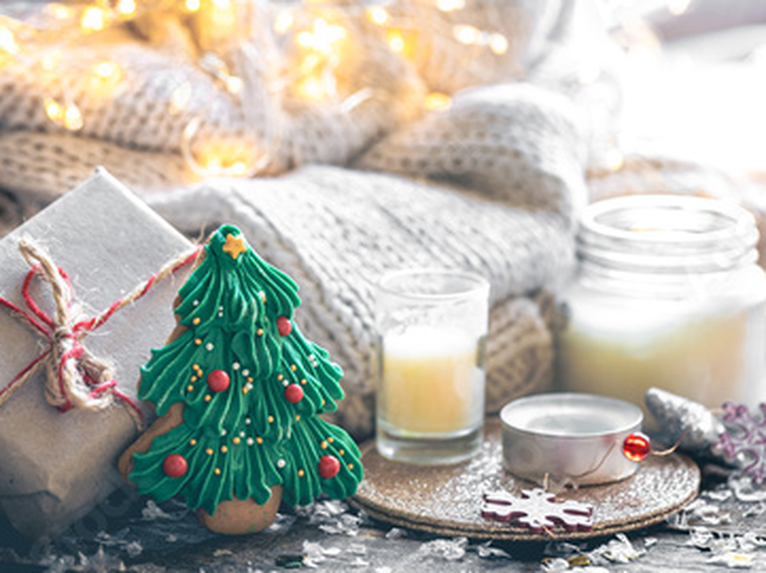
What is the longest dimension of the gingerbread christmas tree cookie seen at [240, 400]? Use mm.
83 millimeters.
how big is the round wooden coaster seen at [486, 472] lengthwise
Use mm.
96 millimeters.
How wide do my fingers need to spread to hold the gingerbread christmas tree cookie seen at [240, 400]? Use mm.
55 millimeters.
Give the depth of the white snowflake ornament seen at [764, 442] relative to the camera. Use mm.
559 millimeters.
